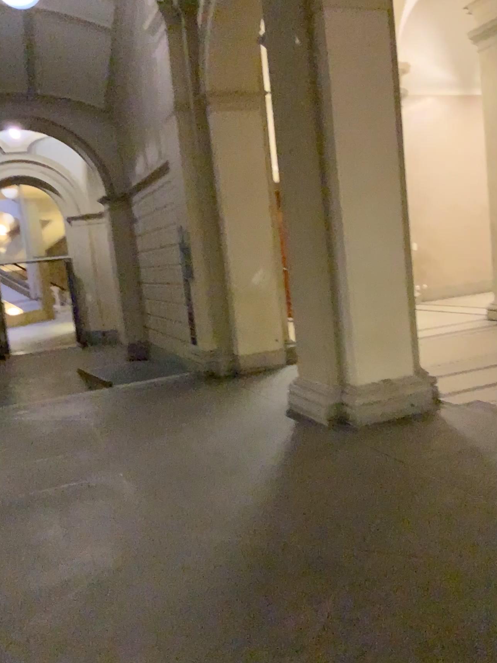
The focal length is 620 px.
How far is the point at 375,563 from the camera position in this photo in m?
2.67

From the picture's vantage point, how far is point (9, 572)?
2964 mm

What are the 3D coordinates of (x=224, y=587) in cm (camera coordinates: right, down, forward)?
(-10, 108, 263)

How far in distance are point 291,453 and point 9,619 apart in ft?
7.08

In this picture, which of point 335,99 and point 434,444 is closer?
point 434,444

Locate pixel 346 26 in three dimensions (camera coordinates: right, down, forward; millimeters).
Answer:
(739, -2292, 4581)

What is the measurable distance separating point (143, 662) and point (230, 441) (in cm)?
251

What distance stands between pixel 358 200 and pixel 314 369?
137 centimetres

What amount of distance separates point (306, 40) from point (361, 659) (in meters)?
4.17

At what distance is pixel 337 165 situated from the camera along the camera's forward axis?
4.63 m

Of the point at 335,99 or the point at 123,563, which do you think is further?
the point at 335,99

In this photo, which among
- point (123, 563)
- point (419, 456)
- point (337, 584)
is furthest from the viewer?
point (419, 456)

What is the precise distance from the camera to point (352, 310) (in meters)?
4.74

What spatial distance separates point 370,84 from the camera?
4.64 metres

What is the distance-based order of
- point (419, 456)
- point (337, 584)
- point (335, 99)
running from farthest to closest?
point (335, 99) → point (419, 456) → point (337, 584)

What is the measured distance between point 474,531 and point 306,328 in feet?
7.84

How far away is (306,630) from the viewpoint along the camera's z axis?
2271 millimetres

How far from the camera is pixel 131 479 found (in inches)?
160

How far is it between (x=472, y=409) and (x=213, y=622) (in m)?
3.01

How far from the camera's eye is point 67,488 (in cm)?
399

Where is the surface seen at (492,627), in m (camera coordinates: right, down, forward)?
(0.86, 1.04, 2.17)

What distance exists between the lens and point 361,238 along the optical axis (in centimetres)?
471
